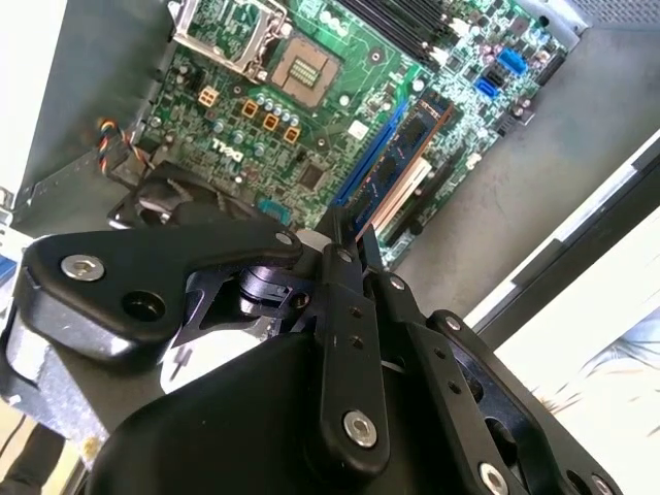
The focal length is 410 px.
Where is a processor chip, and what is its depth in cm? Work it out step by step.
Position in the image: (305, 71)
Opposite edges: (291, 95), (319, 47)
Size in the image = √((319 - 291)² + (95 - 47)²) = 56 px
Real size ≈ 3.9 cm
Depth = focal length · real size / size in the image = 410 · 3.9 / 56 = 28.6 cm
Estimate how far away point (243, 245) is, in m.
0.100
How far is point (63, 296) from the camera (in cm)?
6.3
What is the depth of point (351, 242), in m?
0.137
